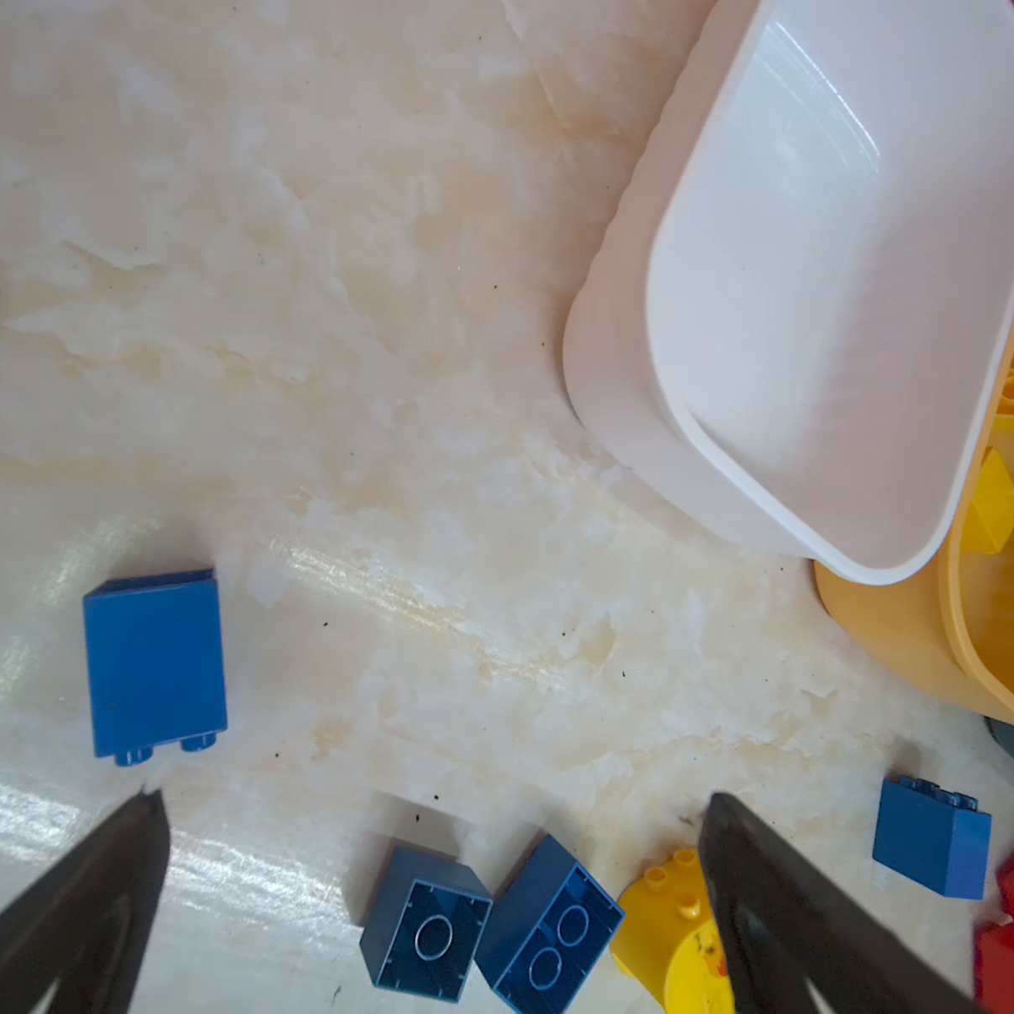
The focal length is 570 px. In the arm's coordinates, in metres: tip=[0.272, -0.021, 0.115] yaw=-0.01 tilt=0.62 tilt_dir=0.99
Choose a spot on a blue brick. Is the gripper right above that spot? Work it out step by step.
Blue brick: at (554, 920)
Where the gripper would land: (317, 670)
Offset right in the image ≈ 0.081 m
Offset up in the image ≈ -0.085 m
Image right, in the arm's axes = (cos(yaw), sin(yaw)) = (cos(-0.01), sin(-0.01)) = (1.000, -0.010)
Image up, in the arm's axes = (-sin(yaw), cos(yaw)) = (0.010, 1.000)
Move = offset right · image right + offset up · image up = 0.081 · (1.000, -0.010) + (-0.085) · (0.010, 1.000) = (0.080, -0.086) m
Target = tip + move = (0.272, -0.021) + (0.080, -0.086) = (0.352, -0.107) m
Distance to move = √(0.080² + (-0.086)²) = 0.117 m
Lined up (within 0.02 m)? 0.117 ≥ 0.02, so no
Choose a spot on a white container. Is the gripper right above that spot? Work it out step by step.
White container: at (796, 304)
Where the gripper would land: (317, 670)
Offset right in the image ≈ 0.231 m
Offset up in the image ≈ 0.145 m
Image right, in the arm's axes = (cos(yaw), sin(yaw)) = (cos(-0.01), sin(-0.01)) = (1.000, -0.010)
Image up, in the arm's axes = (-sin(yaw), cos(yaw)) = (0.010, 1.000)
Move = offset right · image right + offset up · image up = 0.231 · (1.000, -0.010) + 0.145 · (0.010, 1.000) = (0.232, 0.143) m
Target = tip + move = (0.272, -0.021) + (0.232, 0.143) = (0.504, 0.122) m
Distance to move = √(0.232² + 0.143²) = 0.273 m
Lined up (within 0.02 m)? 0.273 ≥ 0.02, so no
